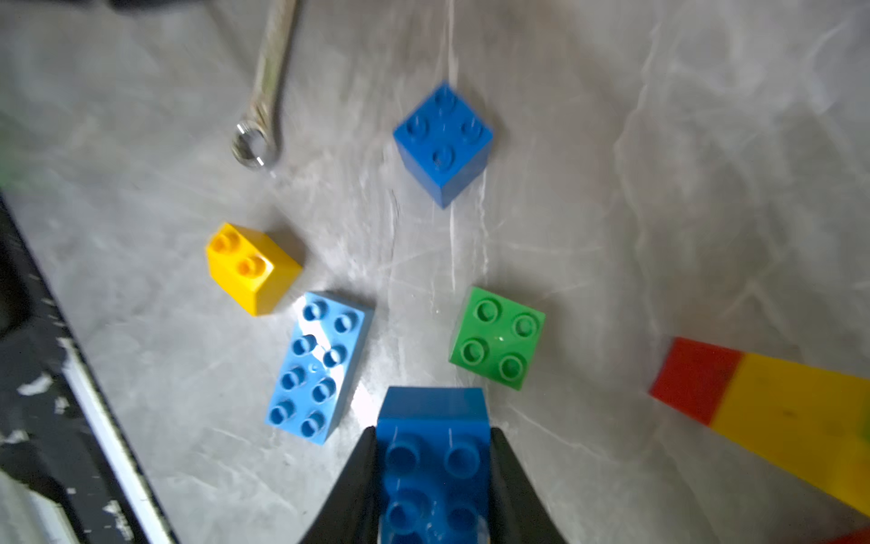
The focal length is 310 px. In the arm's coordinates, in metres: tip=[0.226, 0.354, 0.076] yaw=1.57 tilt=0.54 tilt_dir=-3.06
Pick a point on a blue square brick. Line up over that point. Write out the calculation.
Blue square brick: at (433, 424)
Where the gripper would land: (435, 445)
Gap right in the picture ~ 0.000 m
Gap up in the picture ~ 0.011 m
Picture right, in the arm's axes = (cos(yaw), sin(yaw)) = (cos(1.57), sin(1.57)) = (0.001, 1.000)
Picture up, in the arm's axes = (-sin(yaw), cos(yaw)) = (-1.000, 0.001)
Move = gap right * picture right + gap up * picture up = 0.000 * (0.001, 1.000) + 0.011 * (-1.000, 0.001) = (-0.011, 0.000) m
Target = tip + move = (0.226, 0.354) + (-0.011, 0.000) = (0.215, 0.354) m
Distance to move = sqrt((-0.011)**2 + 0.000**2) = 0.011 m
Already lined up (within 0.02 m)? 0.011 < 0.02, so yes
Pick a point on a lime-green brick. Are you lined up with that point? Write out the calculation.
Lime-green brick: at (500, 327)
Where the gripper would land: (435, 445)
Gap right in the picture ~ 0.025 m
Gap up in the picture ~ 0.032 m
Picture right, in the arm's axes = (cos(yaw), sin(yaw)) = (cos(1.57), sin(1.57)) = (0.001, 1.000)
Picture up, in the arm's axes = (-sin(yaw), cos(yaw)) = (-1.000, 0.001)
Move = gap right * picture right + gap up * picture up = 0.025 * (0.001, 1.000) + 0.032 * (-1.000, 0.001) = (-0.032, 0.025) m
Target = tip + move = (0.226, 0.354) + (-0.032, 0.025) = (0.194, 0.379) m
Distance to move = sqrt((-0.032)**2 + 0.025**2) = 0.041 m
Lined up (within 0.02 m)? 0.041 >= 0.02, so no
